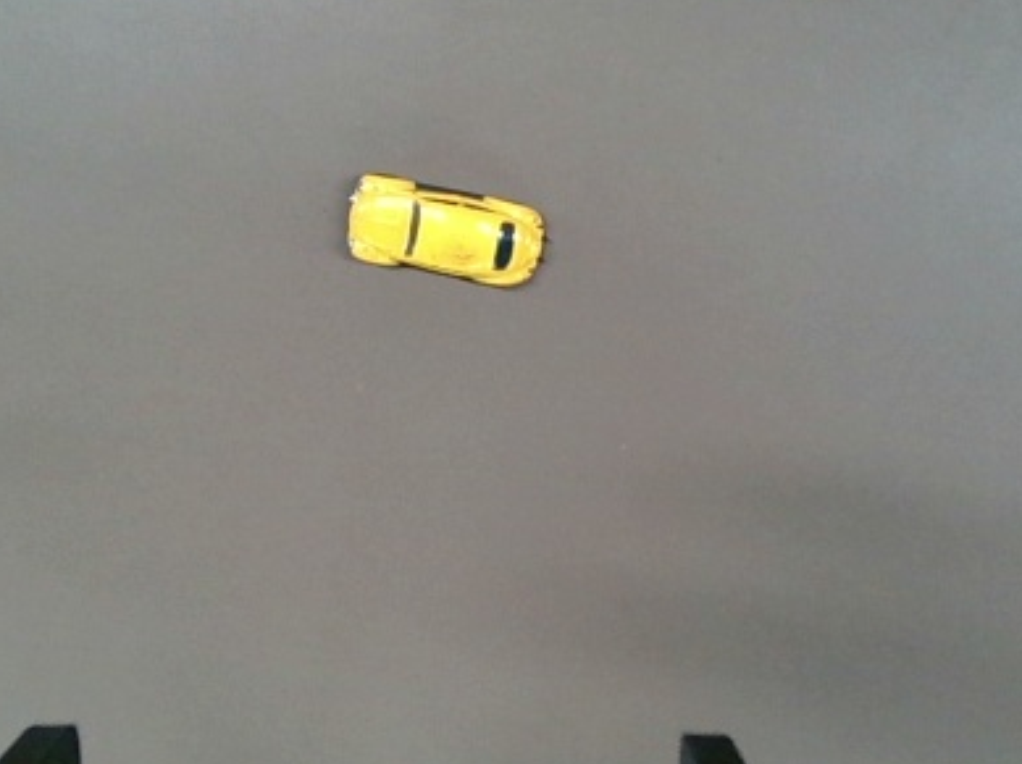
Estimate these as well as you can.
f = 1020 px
<question>is the yellow beetle car at (405, 224) thinner than 90 mm across
Write 1 for yes and 0 for no.</question>
<answer>1</answer>
<question>Tell me how long the yellow beetle car at (405, 224) is, end to end. Give it in millimetres.</question>
<answer>About 107 mm</answer>
